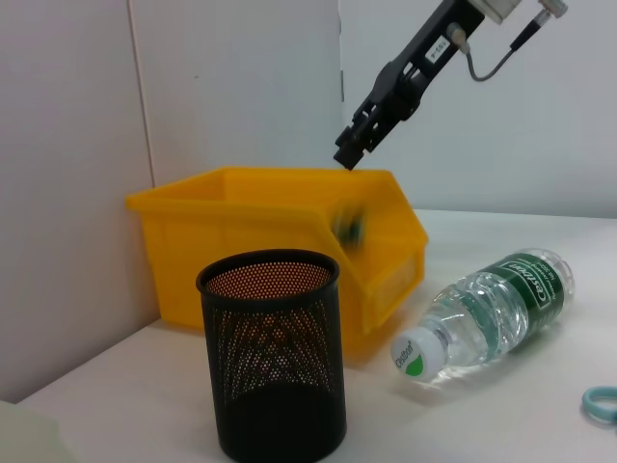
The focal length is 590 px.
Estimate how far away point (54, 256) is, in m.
0.449
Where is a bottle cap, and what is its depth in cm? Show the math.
Location: (418, 356)
Opposite edges: (400, 334), (438, 372)
Apparent span = sqrt((438 - 400)^2 + (372 - 334)^2) = 54 px
Actual span: about 3.3 cm
Distance = focal length * actual span / apparent span = 590 * 3.3 / 54 = 36.1 cm
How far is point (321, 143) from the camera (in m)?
0.812
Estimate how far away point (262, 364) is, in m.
0.318
